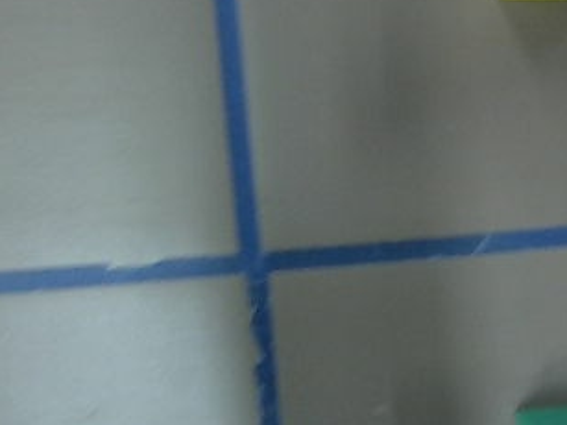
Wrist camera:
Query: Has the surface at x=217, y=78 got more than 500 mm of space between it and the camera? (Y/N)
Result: N
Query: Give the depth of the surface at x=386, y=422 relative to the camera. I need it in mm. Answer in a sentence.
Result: Its depth is about 397 mm.
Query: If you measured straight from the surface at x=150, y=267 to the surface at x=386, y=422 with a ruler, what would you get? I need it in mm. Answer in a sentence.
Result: That's roughly 129 mm.
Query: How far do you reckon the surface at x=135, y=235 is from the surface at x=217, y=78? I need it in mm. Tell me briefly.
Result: approx 77 mm
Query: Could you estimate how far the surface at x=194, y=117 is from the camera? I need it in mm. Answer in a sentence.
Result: I'd say 373 mm.
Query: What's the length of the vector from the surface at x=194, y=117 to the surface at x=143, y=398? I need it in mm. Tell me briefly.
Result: roughly 128 mm
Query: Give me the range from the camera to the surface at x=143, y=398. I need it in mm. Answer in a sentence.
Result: I'd estimate 394 mm.
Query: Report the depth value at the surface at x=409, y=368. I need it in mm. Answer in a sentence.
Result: It's roughly 393 mm from the lens.
